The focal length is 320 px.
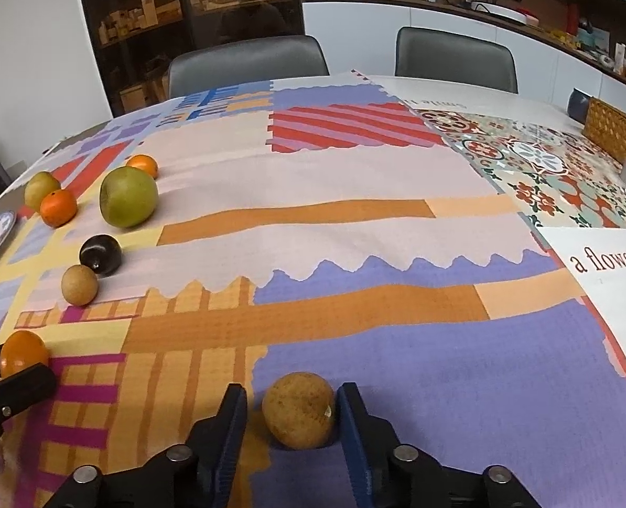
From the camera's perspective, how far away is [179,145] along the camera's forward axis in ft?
1.178

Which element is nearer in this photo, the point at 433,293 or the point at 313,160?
the point at 433,293

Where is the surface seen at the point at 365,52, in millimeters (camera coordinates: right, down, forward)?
(201, -756, 1024)

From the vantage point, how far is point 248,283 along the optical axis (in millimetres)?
173

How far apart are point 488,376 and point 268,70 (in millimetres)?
740

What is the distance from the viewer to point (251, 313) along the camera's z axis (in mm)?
157

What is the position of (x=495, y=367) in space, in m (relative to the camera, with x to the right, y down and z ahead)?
(0.086, 0.049, 0.126)

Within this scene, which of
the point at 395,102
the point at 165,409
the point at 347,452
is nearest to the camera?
the point at 347,452

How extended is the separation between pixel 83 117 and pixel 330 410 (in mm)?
1942

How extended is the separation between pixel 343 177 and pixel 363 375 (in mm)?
172

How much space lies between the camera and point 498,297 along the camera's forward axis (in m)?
0.158

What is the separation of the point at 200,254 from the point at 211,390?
0.094 m

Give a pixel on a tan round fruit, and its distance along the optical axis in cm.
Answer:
(298, 409), 9.8 cm

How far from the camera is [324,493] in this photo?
0.092 metres

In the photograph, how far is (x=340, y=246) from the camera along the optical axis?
0.192 m

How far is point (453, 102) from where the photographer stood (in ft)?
1.576

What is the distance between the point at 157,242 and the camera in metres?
0.210

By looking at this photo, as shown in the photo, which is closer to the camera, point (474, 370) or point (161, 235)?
point (474, 370)

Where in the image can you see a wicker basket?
(622, 134)
